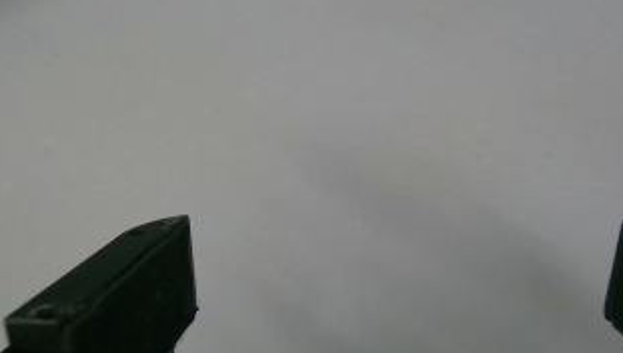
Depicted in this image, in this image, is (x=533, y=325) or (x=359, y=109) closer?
(x=533, y=325)

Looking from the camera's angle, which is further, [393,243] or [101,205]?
[101,205]

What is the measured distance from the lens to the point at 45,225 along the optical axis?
0.626 feet

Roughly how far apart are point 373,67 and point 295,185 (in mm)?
79

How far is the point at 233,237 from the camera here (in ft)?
0.568

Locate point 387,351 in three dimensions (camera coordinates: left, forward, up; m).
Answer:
(-0.025, 0.138, -0.057)

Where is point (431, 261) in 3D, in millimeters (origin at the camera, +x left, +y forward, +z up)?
(-44, 154, -31)

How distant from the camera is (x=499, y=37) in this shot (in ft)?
0.724

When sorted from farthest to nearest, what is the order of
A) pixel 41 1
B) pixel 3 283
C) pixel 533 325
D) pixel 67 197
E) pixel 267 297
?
pixel 41 1 > pixel 67 197 > pixel 3 283 > pixel 267 297 > pixel 533 325

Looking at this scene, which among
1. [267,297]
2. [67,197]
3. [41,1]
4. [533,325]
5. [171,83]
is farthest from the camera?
[41,1]

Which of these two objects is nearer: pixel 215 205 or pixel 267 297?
pixel 267 297

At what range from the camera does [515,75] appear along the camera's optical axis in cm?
20.3

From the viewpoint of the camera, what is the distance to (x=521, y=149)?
0.177 m

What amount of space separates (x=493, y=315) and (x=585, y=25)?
0.559 ft

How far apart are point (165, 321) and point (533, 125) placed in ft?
0.555

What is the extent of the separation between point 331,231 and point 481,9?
15.9cm

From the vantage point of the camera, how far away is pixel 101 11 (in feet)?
0.930

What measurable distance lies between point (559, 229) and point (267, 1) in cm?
20.5

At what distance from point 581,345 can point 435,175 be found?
8.0cm

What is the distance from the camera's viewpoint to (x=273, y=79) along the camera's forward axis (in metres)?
0.224

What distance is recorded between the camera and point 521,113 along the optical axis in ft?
0.618

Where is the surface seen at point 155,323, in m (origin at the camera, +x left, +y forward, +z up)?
(0.026, 0.074, -0.025)

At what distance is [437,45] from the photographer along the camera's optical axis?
0.223m
